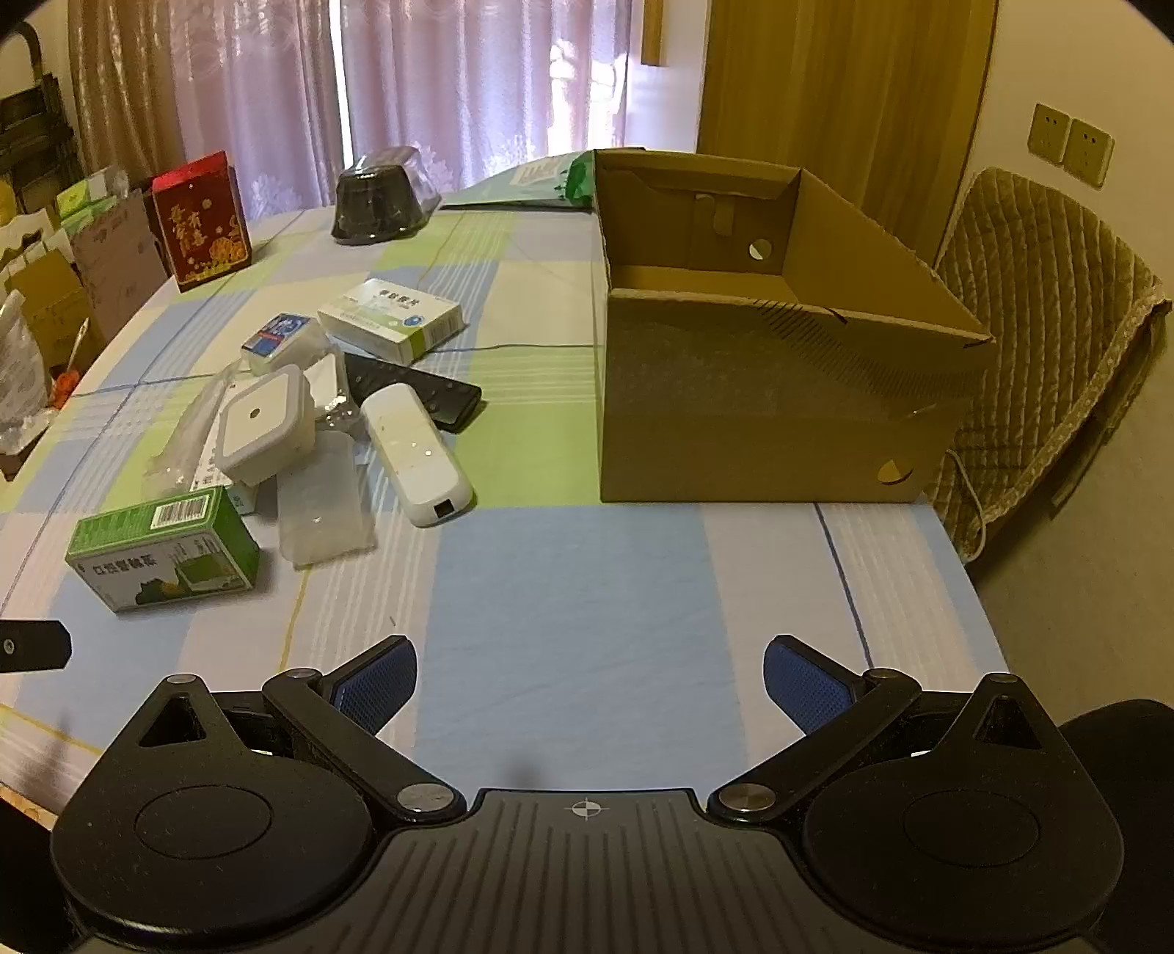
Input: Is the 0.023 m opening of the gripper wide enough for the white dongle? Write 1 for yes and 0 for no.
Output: 0
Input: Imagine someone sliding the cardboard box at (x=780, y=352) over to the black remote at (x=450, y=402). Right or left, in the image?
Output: left
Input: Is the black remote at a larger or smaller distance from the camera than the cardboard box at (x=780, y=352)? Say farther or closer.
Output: farther
